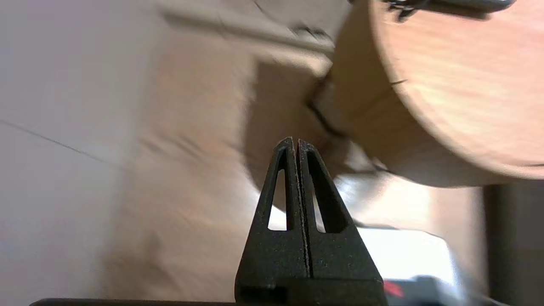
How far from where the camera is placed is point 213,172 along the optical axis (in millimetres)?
965

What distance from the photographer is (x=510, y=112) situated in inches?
13.16

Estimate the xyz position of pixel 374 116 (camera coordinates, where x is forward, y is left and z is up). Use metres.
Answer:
(0.400, -0.148, 0.058)

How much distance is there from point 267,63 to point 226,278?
796mm

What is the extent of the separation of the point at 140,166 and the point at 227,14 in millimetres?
623

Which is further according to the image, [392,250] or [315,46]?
[315,46]

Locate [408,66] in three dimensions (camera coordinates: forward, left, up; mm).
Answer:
(337, -166, 110)

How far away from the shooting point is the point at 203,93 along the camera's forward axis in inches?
40.75

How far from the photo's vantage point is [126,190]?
35.53 inches

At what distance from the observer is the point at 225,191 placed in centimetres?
94.2

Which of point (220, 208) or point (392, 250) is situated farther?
point (220, 208)

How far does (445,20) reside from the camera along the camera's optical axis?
1.177 feet

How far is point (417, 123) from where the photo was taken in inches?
13.13

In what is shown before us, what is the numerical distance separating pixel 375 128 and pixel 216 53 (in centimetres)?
85.2

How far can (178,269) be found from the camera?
2.852 feet

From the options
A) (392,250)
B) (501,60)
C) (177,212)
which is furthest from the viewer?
(177,212)

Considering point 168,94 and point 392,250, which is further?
point 168,94

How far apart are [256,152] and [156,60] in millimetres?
509

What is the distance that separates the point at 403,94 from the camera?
328 millimetres

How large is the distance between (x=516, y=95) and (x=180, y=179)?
0.87 m

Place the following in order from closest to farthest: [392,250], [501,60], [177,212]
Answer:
[501,60], [392,250], [177,212]

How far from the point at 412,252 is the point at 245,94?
752 mm

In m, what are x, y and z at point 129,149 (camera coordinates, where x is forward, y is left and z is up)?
(0.889, 0.458, 0.021)
